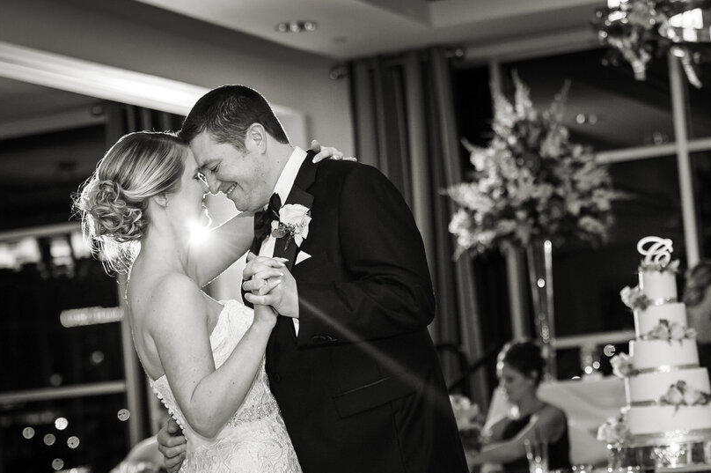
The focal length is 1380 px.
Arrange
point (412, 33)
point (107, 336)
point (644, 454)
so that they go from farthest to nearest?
point (107, 336), point (412, 33), point (644, 454)

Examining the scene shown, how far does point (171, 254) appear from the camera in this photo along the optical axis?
3405 mm

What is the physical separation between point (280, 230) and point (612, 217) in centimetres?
679

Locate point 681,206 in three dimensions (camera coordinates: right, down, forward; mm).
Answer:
(2439, -223, 10249)

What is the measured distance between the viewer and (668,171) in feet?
33.9

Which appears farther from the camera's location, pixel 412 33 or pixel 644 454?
pixel 412 33

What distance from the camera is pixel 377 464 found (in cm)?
316

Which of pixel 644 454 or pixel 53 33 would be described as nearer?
pixel 644 454

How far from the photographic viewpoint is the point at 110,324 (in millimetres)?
12055

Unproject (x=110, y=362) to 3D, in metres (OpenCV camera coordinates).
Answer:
(-2.12, 1.09, 12.06)

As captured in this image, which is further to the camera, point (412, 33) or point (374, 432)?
point (412, 33)

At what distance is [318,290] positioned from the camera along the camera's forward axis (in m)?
3.08

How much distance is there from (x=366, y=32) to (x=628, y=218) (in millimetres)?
2541

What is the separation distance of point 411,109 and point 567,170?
185 centimetres

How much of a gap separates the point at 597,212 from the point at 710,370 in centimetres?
299

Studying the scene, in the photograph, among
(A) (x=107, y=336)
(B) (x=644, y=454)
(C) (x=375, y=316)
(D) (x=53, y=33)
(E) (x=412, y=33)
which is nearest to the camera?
(C) (x=375, y=316)

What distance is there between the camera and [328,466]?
10.5 ft

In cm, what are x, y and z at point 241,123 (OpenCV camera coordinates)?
(-27, -27, 334)

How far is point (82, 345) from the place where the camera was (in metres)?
12.1

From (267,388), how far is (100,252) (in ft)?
2.24

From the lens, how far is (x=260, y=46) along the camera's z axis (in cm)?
1025

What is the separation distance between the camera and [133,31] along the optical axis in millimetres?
8870

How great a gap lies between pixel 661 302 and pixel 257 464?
5.99 feet
